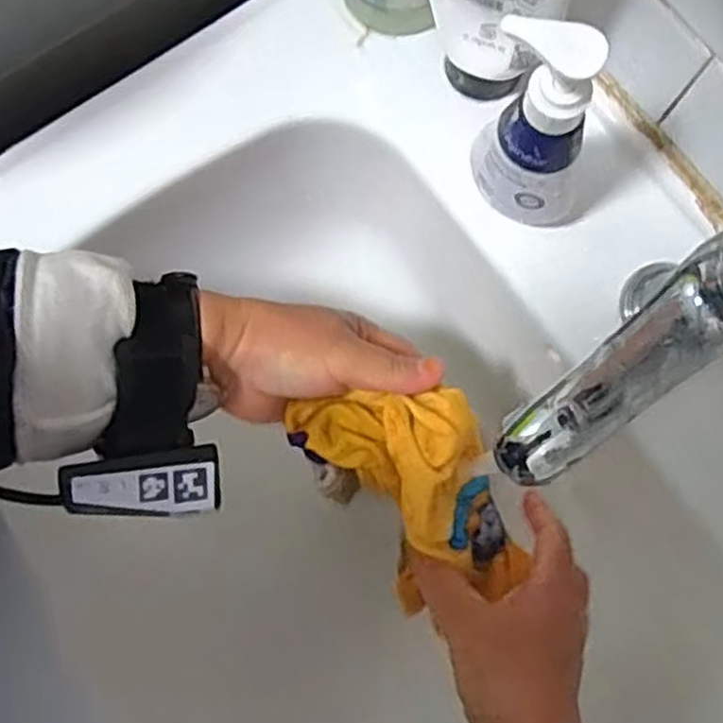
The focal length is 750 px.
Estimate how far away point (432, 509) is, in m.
0.372
